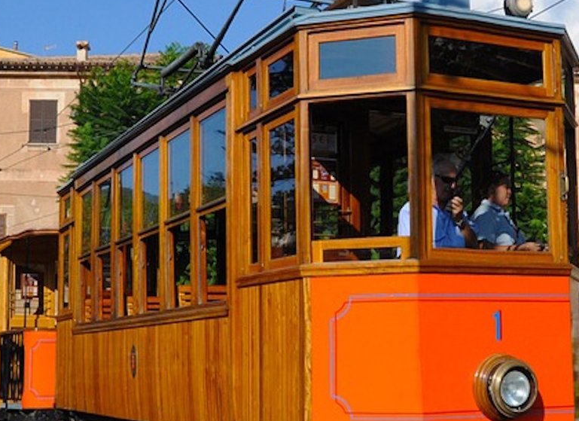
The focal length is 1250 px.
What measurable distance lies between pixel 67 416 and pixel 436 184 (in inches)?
331

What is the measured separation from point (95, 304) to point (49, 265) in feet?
18.7

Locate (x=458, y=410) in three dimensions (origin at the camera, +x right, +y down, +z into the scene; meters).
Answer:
(1.01, 1.19, 7.37)

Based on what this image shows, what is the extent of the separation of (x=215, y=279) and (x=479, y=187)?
7.11 ft

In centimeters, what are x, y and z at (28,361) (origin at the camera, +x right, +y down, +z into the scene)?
(-354, 205, 1726)

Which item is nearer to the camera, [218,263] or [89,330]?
[218,263]

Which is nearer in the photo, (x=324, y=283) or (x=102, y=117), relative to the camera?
(x=324, y=283)

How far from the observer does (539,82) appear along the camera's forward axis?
7992 millimetres

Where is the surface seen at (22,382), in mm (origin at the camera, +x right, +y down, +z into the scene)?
(-3687, 2375, 17513)

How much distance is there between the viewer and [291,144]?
313 inches

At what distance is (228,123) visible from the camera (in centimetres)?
885

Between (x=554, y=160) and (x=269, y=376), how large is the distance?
2.33m

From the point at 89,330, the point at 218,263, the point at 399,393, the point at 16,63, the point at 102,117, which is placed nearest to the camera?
the point at 399,393

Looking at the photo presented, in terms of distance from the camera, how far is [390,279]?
741cm

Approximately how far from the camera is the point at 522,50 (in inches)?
313

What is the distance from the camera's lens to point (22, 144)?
2098 inches

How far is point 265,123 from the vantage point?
827 centimetres

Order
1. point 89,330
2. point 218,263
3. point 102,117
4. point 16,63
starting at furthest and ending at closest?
point 16,63, point 102,117, point 89,330, point 218,263

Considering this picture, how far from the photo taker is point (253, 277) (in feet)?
27.5

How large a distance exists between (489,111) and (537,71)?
493mm

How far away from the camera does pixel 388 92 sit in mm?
7522

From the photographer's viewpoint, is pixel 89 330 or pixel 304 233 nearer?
pixel 304 233

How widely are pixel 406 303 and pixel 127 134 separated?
16.7 ft
